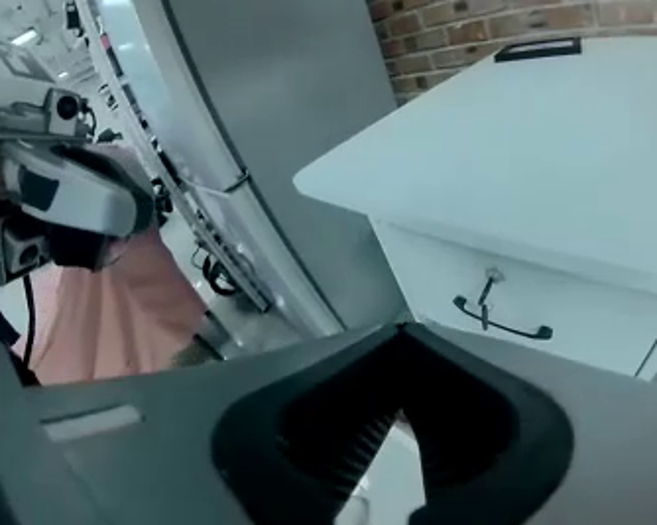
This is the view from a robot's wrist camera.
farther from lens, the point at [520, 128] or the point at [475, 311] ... the point at [475, 311]
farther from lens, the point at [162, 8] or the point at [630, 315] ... the point at [162, 8]
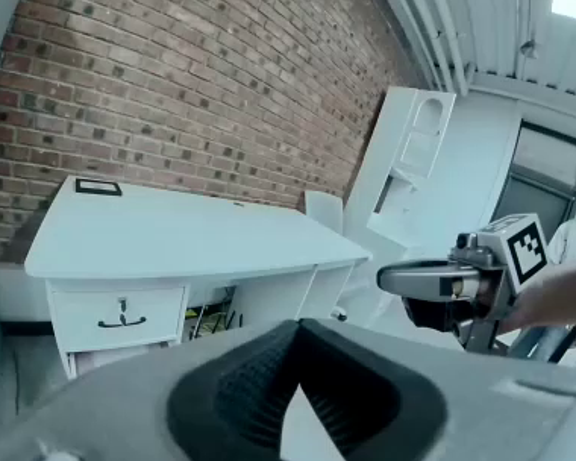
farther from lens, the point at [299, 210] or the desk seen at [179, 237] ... the point at [299, 210]
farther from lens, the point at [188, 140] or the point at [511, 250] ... the point at [188, 140]
